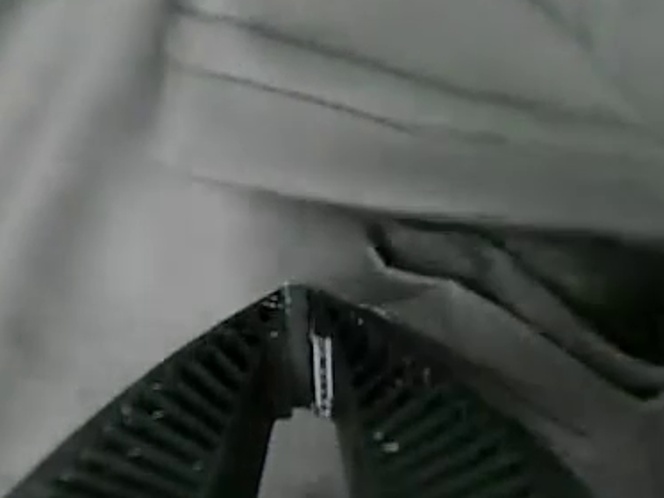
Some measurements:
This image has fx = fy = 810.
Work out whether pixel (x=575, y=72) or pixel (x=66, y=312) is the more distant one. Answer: From the camera's viewpoint, the farther of pixel (x=575, y=72) and pixel (x=66, y=312) is pixel (x=66, y=312).
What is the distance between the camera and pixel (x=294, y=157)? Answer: From the lens, pixel (x=294, y=157) is about 14.0cm away.
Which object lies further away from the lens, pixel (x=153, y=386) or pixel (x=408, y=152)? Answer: Of pixel (x=153, y=386) and pixel (x=408, y=152), the more remote from the camera is pixel (x=408, y=152).
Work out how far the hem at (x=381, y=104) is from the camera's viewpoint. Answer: Looking through the camera, the hem at (x=381, y=104) is about 13.5cm away.
